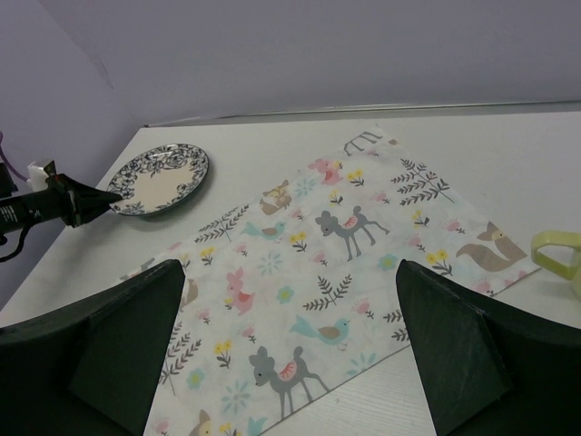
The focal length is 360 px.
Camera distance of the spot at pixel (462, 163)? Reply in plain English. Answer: The depth of the spot at pixel (462, 163) is 20.8 inches.
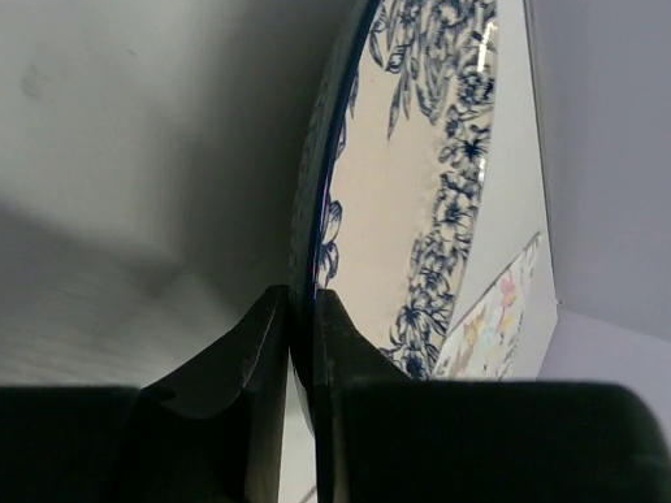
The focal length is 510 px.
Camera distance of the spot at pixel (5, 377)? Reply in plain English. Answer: The depth of the spot at pixel (5, 377) is 4.5 inches.
